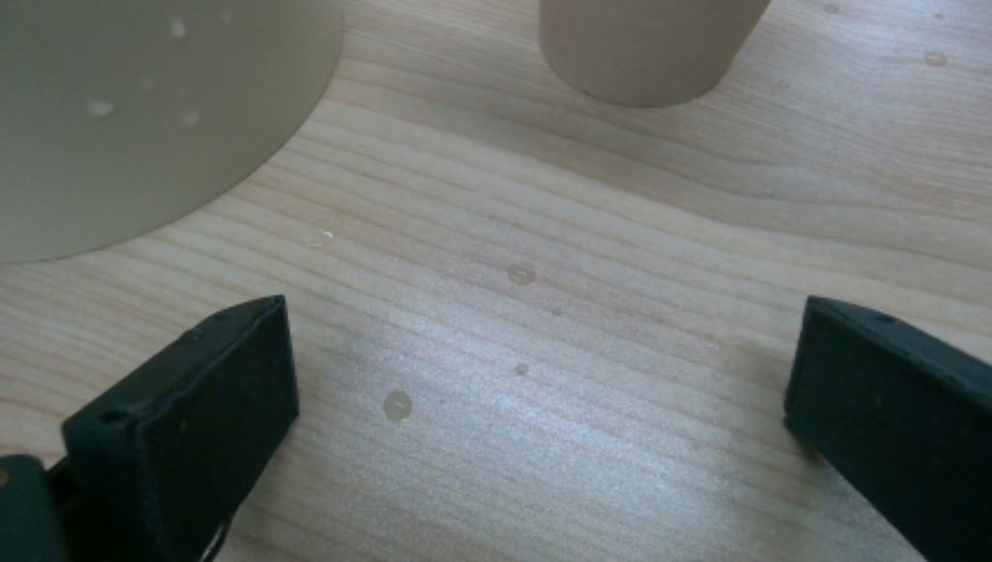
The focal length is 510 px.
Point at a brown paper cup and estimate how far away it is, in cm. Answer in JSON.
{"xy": [642, 52], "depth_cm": 11.5}
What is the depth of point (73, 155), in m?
0.091
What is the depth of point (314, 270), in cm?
11.1
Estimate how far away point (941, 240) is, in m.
0.114
